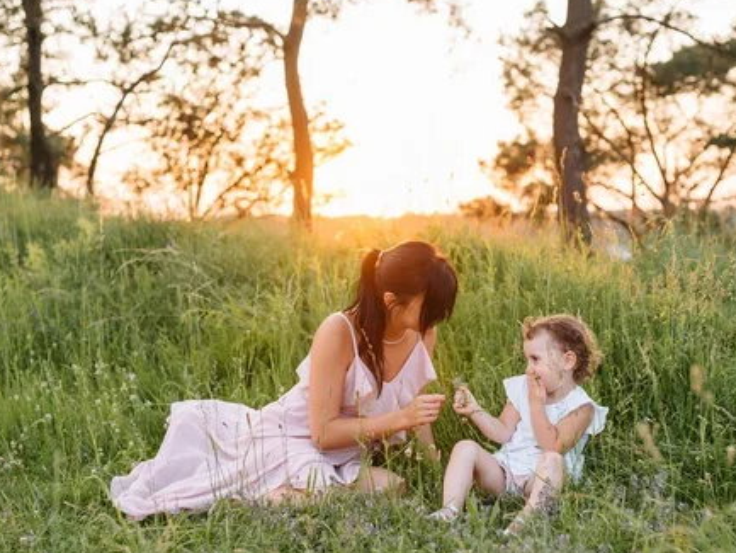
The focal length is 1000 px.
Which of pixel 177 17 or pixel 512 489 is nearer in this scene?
pixel 512 489

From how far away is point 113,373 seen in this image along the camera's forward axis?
5.88 meters

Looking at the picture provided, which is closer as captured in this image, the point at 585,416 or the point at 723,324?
the point at 585,416

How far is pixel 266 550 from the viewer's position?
11.5 ft

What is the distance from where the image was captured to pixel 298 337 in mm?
5752

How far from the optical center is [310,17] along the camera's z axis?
484 inches

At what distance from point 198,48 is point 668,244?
13244 millimetres

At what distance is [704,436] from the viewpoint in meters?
4.33

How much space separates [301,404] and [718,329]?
90.4 inches

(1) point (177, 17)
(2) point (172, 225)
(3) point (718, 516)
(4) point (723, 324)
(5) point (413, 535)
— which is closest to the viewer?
(3) point (718, 516)

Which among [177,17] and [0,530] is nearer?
[0,530]

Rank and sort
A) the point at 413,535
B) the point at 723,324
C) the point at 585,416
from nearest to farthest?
the point at 413,535 → the point at 585,416 → the point at 723,324

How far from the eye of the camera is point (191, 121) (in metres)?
21.4

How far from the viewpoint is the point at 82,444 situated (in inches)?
196

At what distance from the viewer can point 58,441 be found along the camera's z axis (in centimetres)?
494

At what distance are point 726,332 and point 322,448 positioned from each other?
2.39 m

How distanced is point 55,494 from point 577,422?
2.13m

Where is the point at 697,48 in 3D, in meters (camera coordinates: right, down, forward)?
(7.08, -4.89, 21.52)

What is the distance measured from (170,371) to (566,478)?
253 centimetres

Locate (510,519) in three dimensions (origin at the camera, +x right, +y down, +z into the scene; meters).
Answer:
(0.58, 0.98, 4.02)

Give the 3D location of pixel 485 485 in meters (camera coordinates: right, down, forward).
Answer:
(0.49, 0.87, 4.17)

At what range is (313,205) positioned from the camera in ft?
53.4

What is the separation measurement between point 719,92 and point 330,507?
2058 centimetres
